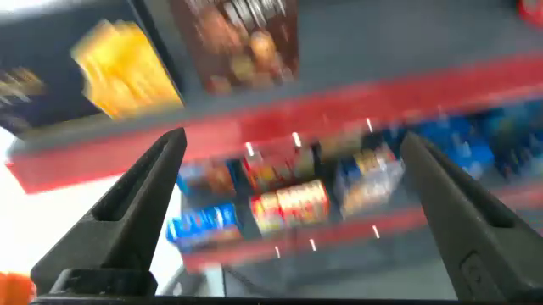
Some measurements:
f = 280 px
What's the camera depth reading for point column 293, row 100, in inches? 9.9
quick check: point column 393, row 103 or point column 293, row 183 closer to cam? point column 393, row 103
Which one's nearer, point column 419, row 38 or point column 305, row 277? point column 419, row 38
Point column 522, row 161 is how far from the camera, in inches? 20.7
